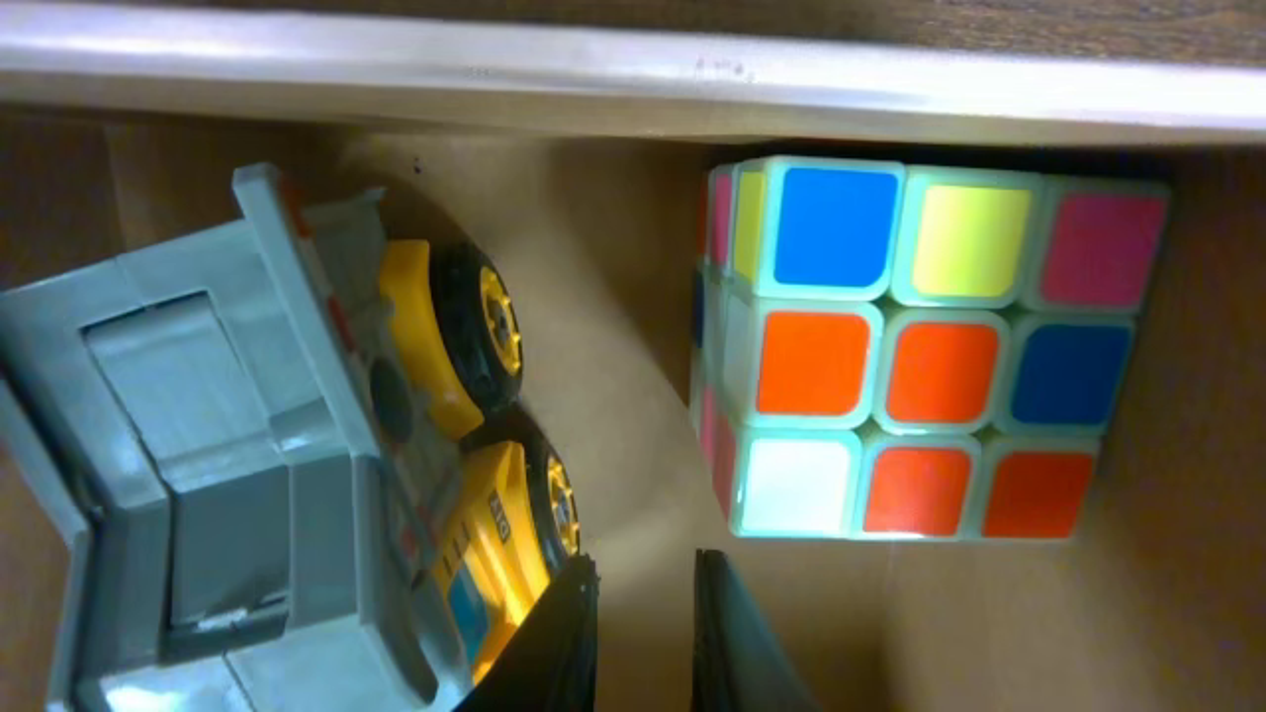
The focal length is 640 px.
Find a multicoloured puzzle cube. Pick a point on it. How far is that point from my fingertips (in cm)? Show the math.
Where the fingertips would meet: pixel (625, 589), depth ~ 9.5 cm
Multicoloured puzzle cube: pixel (920, 293), depth ~ 8.7 cm
Ahead = object depth - fingertip depth = 8.7 - 9.5 = -0.8 cm
Right of the fingertips ~ 4.0 cm
Down from the fingertips ~ -4.3 cm
Distance = sqrt(ahead**2 + right**2 + down**2) = sqrt((-0.8)**2 + 4.0**2 + (-4.3)**2) = 5.9 cm
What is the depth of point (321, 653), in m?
0.07
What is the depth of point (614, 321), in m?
0.15
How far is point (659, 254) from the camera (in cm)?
14.2
